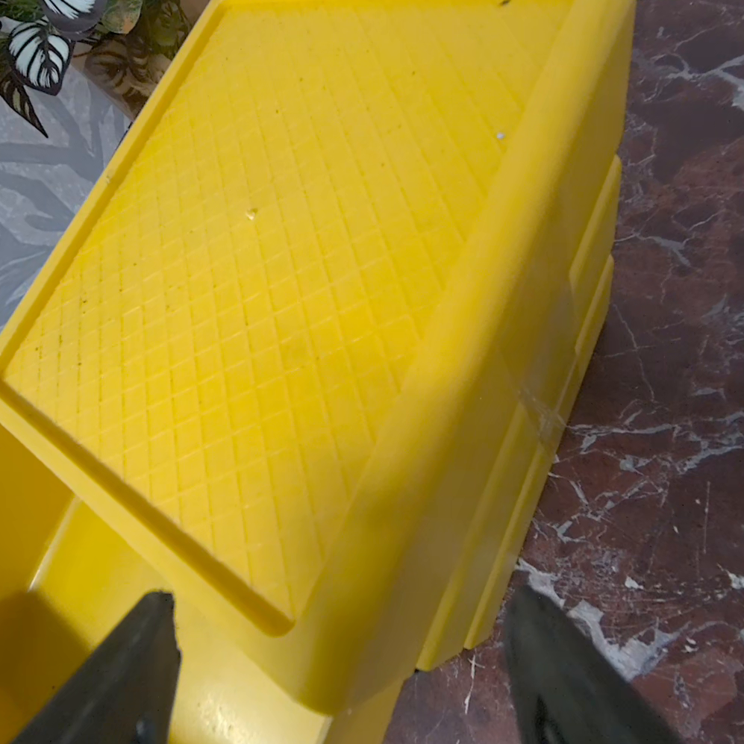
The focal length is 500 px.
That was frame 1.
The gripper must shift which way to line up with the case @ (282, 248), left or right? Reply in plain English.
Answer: It's left for the case @ (282, 248).
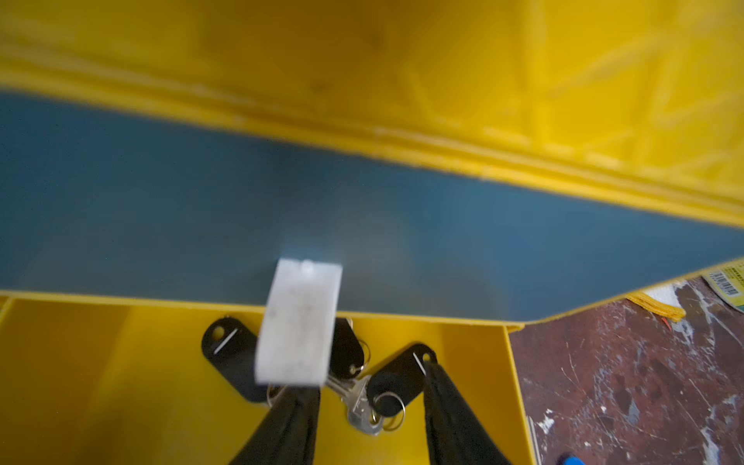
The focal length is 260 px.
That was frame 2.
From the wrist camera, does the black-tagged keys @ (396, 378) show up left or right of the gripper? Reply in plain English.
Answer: Right, that's it.
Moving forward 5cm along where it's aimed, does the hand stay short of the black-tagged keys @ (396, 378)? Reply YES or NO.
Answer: NO.
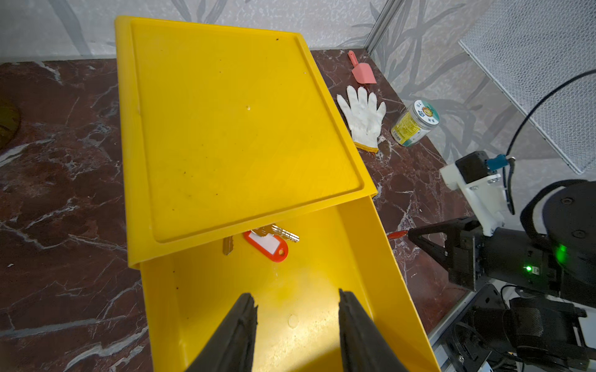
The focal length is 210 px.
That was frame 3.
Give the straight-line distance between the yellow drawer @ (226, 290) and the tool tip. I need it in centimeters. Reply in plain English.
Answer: 11.5cm away.
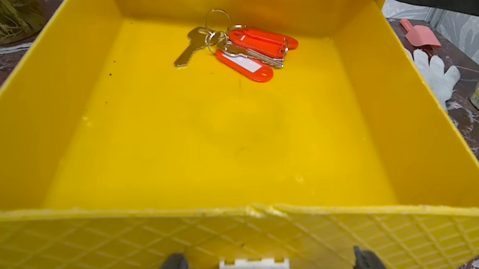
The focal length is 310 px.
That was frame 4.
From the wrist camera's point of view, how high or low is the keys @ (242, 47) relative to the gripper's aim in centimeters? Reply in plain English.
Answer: Approximately 1.2cm up.
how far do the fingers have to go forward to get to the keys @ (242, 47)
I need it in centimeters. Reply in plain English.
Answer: 16.4cm ahead.
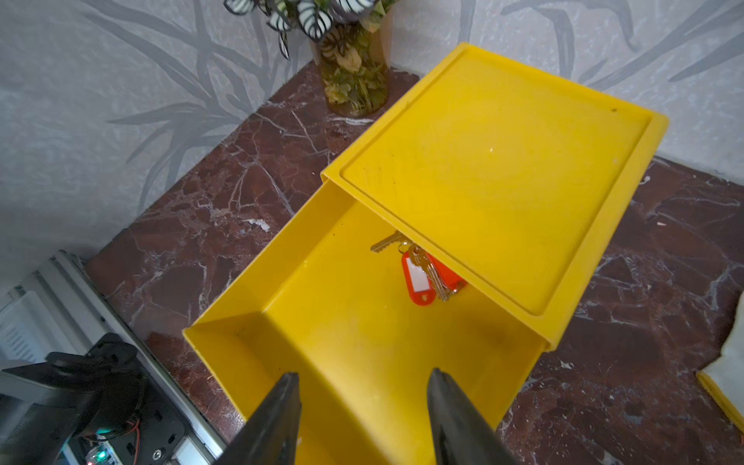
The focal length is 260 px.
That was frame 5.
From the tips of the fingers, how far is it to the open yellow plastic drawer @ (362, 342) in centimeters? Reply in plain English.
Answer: That's about 13.3cm.
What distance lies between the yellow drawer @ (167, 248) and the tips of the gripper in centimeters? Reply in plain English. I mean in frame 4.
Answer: Looks like 3.2cm.
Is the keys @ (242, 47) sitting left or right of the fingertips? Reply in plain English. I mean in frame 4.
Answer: Left.
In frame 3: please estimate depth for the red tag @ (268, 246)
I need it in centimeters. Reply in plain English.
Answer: Roughly 20.5cm from the viewpoint.
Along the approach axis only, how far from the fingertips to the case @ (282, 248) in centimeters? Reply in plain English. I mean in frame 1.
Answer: 9.6cm forward.
